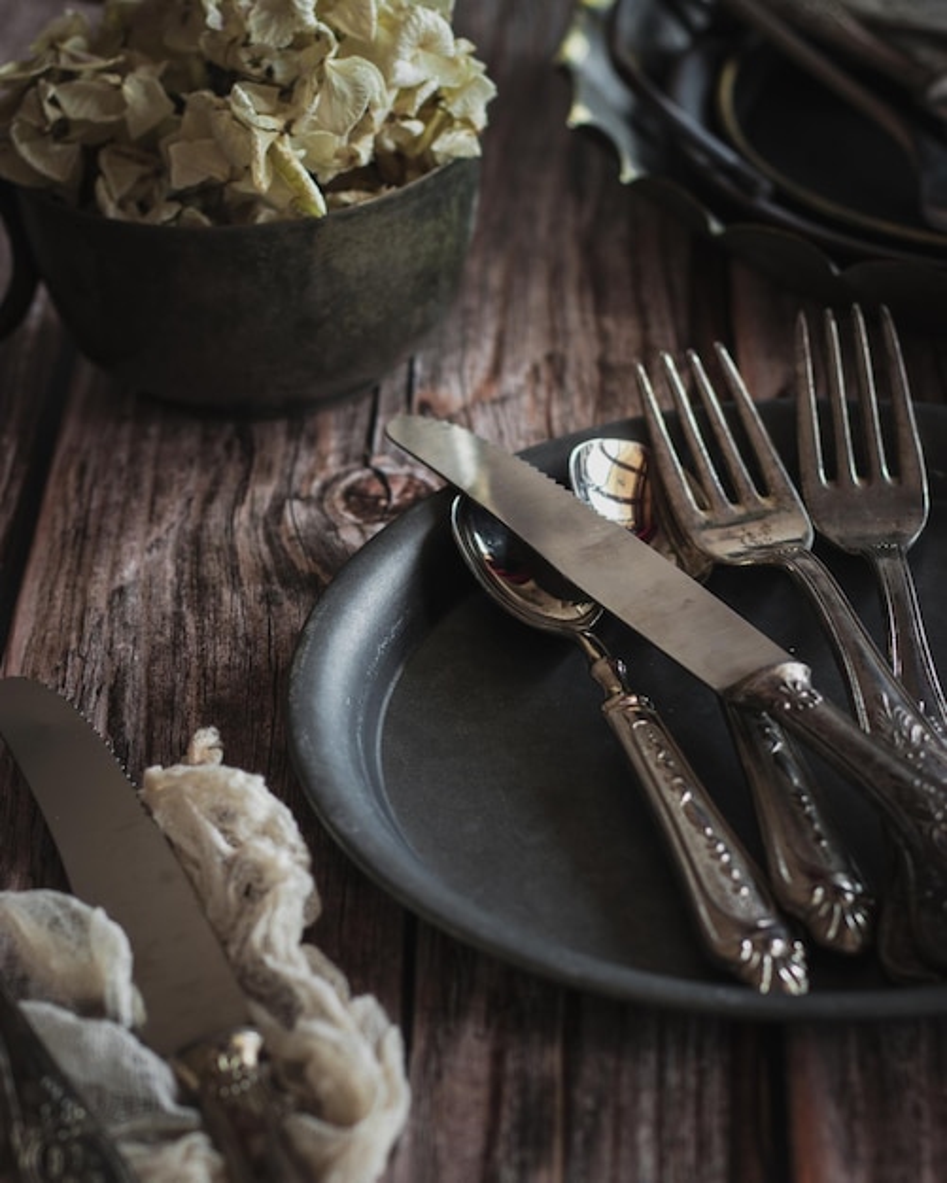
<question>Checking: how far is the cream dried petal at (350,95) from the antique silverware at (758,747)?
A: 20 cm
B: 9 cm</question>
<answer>A</answer>
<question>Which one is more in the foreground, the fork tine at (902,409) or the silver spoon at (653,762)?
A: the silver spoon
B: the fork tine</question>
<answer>A</answer>
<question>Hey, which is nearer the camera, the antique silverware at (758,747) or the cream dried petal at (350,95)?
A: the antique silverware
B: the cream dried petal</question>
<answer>A</answer>
